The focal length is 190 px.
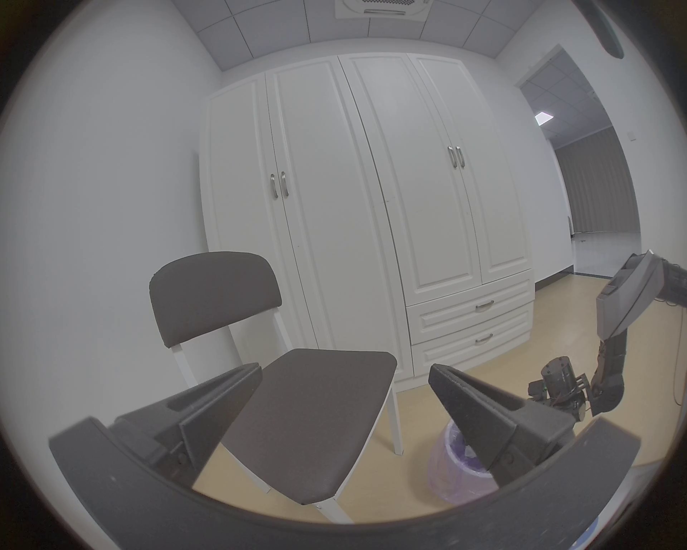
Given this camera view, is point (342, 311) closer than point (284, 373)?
No

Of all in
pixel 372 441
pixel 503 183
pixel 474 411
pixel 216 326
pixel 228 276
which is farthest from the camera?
pixel 503 183

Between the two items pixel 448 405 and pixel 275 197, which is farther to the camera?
pixel 275 197

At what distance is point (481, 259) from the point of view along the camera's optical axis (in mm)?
732

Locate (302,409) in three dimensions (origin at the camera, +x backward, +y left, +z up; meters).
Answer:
(-0.306, 0.079, -0.258)

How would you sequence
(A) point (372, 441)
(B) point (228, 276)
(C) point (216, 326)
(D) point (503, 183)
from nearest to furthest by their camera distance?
(C) point (216, 326)
(B) point (228, 276)
(A) point (372, 441)
(D) point (503, 183)

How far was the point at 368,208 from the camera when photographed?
707mm

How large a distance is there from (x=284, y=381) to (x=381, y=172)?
0.801 m

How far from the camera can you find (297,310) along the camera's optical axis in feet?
2.470

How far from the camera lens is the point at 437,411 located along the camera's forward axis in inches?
24.39

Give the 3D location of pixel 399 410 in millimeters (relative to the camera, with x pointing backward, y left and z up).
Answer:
(-693, -252, -601)

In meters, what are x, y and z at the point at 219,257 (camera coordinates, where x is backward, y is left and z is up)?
(-0.466, 0.350, 0.052)

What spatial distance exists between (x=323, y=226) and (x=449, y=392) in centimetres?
70.4

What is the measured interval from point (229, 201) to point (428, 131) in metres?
0.941

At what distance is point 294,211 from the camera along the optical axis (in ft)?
2.320

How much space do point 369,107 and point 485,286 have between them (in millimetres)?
982

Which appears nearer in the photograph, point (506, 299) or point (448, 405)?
point (448, 405)

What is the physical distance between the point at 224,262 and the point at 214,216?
1.318 feet

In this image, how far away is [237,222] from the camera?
711 mm

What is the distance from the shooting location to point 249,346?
2.500ft

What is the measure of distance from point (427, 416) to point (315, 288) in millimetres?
718

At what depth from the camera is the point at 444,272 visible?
0.738 metres

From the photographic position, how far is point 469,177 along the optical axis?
68.8cm
